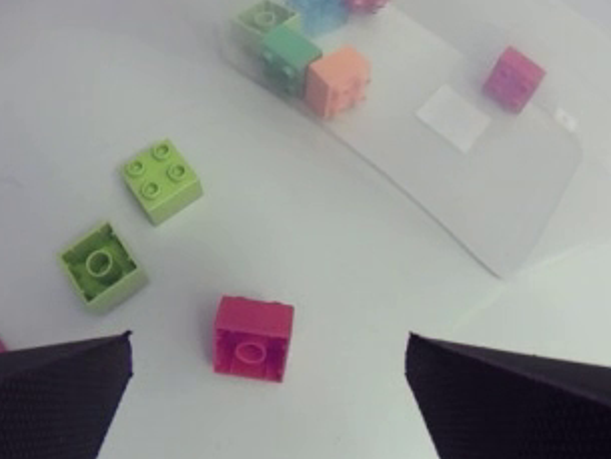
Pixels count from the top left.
Q1. To wedge a folded napkin into the gap between the lime-green brick seen at 161,179 and the blue brick seen at 317,1, which side of the lime-green brick seen at 161,179 should it go against, from the camera's view: right or left?
A1. right

Q2. To move the view from the lime-green brick seen at 161,179 over to the magenta brick seen at 255,323, should the frame pan left or right?
A2. right

Q3. Sweeping your gaze up the frame from its lower edge, which would you notice first, the lime-green brick seen at 161,179 or the blue brick seen at 317,1?
A3. the lime-green brick

